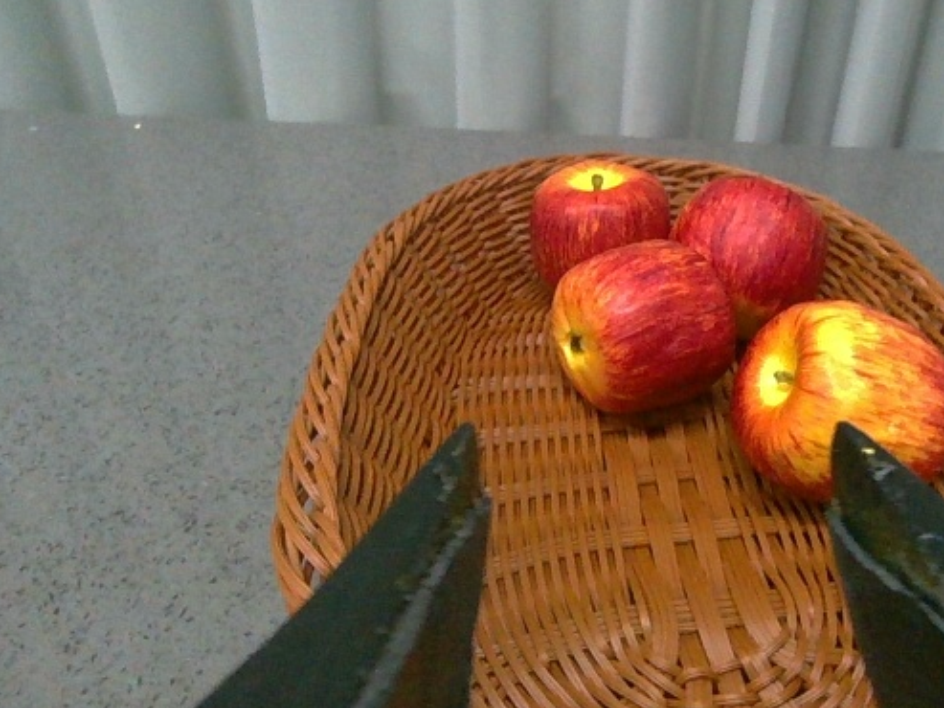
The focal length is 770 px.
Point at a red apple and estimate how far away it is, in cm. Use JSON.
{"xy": [830, 362], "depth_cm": 24.1}
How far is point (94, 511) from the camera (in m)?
0.28
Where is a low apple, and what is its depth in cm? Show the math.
Location: (596, 205)
Edge pixels: (530, 238), (661, 182)
Apparent span = √((661 − 530)² + (238 − 182)²) = 142 px
Actual span ≈ 6.5 cm
Distance from the camera = focal length × actual span ÷ apparent span = 770 × 6.5 ÷ 142 = 35.2 cm
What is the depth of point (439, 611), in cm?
6.9
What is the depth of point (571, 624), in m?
0.23
